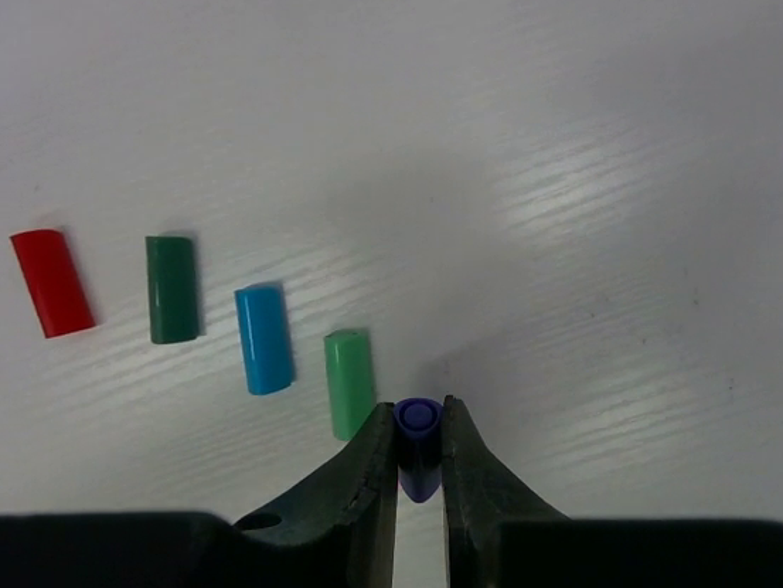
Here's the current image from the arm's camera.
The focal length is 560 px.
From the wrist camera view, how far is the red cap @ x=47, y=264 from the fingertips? 11.5 centimeters
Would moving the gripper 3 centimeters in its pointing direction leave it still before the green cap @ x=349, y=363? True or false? false
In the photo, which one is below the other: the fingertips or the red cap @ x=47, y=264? the fingertips
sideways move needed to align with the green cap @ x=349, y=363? 2.1 centimeters left
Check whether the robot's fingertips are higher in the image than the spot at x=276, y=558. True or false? true
